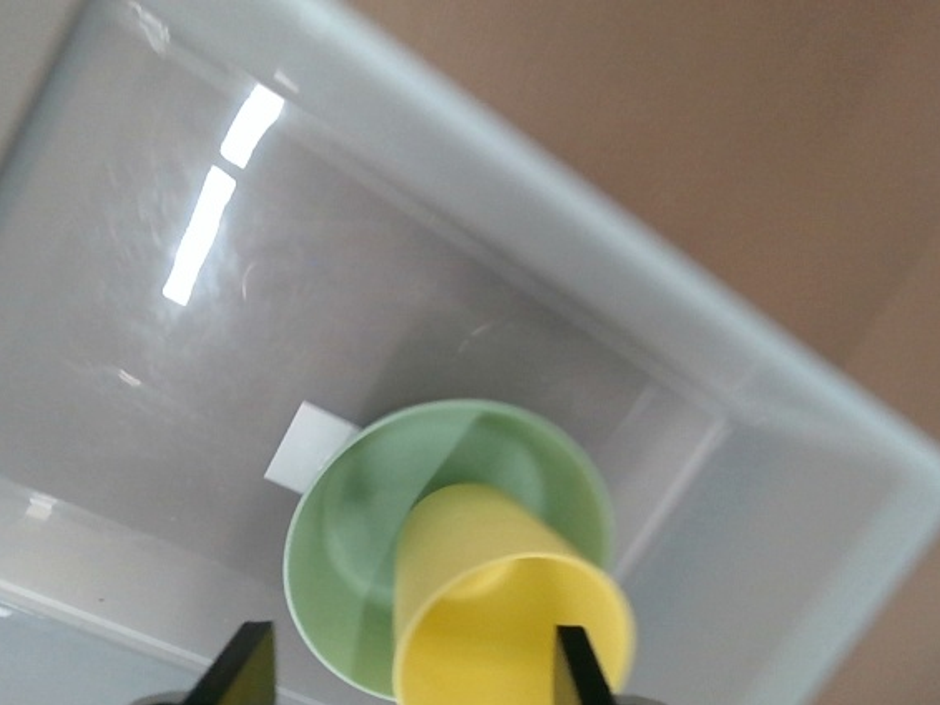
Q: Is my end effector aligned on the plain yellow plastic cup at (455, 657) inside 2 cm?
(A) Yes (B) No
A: (B) No
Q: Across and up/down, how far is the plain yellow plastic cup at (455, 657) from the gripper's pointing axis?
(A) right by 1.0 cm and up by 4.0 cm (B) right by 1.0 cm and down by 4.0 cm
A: (B) right by 1.0 cm and down by 4.0 cm
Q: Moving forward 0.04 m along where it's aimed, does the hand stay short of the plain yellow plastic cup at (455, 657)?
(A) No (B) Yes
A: (B) Yes
